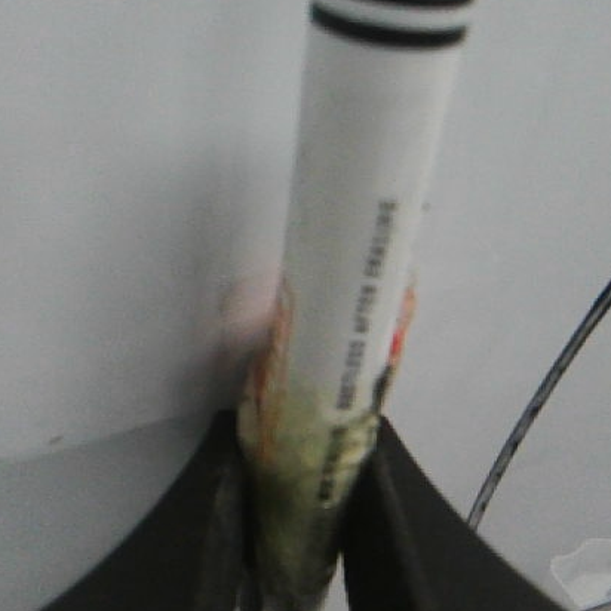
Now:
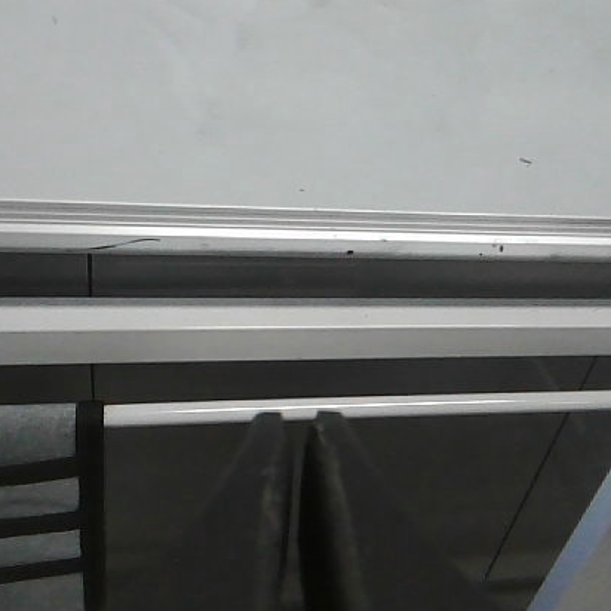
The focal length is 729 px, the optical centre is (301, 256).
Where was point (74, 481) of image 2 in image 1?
out of view
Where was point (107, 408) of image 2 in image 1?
out of view
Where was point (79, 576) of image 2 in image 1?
out of view
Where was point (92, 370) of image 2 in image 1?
out of view
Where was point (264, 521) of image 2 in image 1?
on the gripper
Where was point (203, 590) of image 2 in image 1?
on the gripper
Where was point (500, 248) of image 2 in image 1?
out of view
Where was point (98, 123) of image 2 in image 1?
out of view
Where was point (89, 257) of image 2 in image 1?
out of view
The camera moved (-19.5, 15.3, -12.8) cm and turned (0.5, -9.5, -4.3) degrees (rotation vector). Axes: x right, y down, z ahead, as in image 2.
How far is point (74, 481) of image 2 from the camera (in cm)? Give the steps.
Match in image 1: out of view, so can't triangulate
Depth by eye ≈ 33.9 cm
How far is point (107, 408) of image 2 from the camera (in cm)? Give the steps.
Match in image 1: out of view, so can't triangulate
Depth by eye ≈ 32.9 cm
